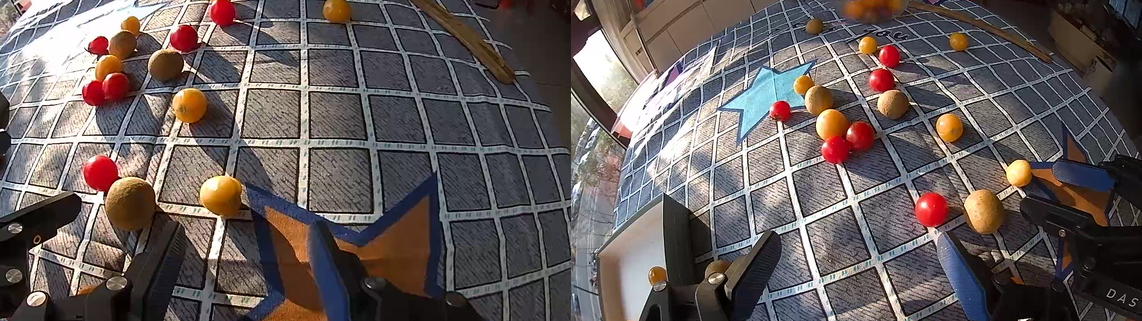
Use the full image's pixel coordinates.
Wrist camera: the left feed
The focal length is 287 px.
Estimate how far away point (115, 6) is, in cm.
29.8
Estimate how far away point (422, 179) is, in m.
0.134
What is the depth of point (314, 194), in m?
0.141
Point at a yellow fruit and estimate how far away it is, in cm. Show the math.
Position in the image: (221, 195)
Endpoints: (218, 216), (221, 175)
Span in the image = √((221 − 218)² + (216 − 175)²) = 41 px
Real span ≈ 1.9 cm
Depth = focal length × real span / span in the image = 287 × 1.9 / 41 = 13.3 cm
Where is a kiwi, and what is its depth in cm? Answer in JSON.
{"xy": [130, 203], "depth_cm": 12.7}
